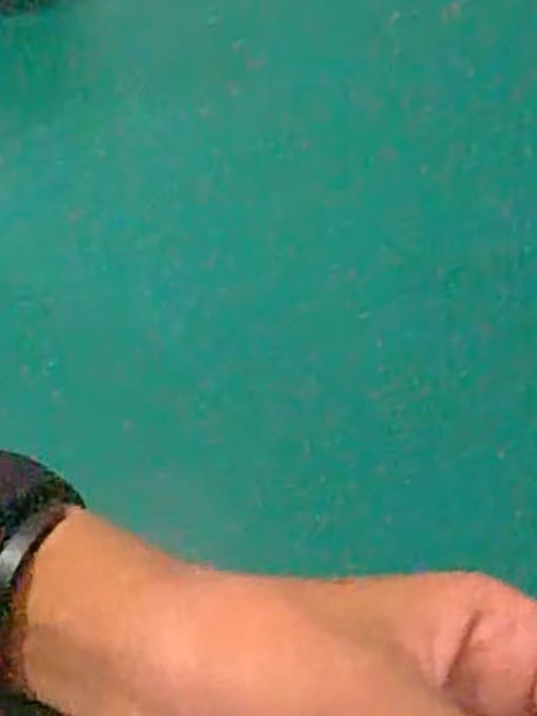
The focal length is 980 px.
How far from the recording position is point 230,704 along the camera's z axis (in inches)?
8.28

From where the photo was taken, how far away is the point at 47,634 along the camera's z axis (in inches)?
9.33

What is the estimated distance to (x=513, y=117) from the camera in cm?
62.6

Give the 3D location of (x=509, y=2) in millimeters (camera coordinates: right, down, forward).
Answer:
(129, -192, 610)

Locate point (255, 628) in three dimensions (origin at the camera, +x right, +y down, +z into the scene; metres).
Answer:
(-0.003, 0.061, 0.216)

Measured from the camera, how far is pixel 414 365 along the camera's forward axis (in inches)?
26.96

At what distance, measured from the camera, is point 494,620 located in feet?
0.737

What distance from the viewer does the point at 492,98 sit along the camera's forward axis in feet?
2.061

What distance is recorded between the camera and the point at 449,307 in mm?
674

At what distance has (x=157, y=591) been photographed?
9.04 inches

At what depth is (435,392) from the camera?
682 mm
